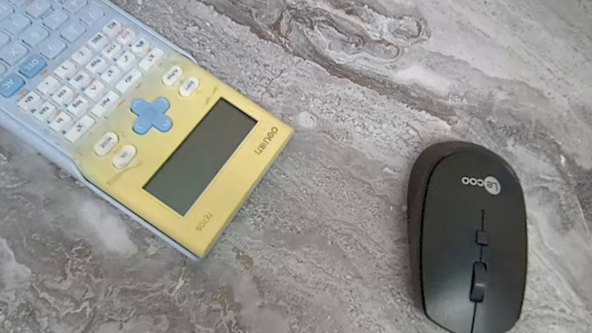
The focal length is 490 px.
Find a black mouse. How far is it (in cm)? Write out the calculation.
Pixel: (468, 240)
Edges: (408, 242), (526, 237)
Apparent size = sqrt((526 - 408)^2 + (242 - 237)^2) = 118 px
Real size: about 5.8 cm
Depth = focal length * real size / apparent size = 490 * 5.8 / 118 = 24.1 cm
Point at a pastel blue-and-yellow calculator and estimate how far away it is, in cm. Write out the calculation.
Pixel: (48, 57)
Edges: (53, 162), (147, 28)
Apparent size = sqrt((147 - 53)^2 + (162 - 28)^2) = 164 px
Real size: about 7.9 cm
Depth = focal length * real size / apparent size = 490 * 7.9 / 164 = 23.6 cm
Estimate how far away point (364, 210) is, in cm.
25.7
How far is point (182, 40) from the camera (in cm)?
27.6
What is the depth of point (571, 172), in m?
0.297
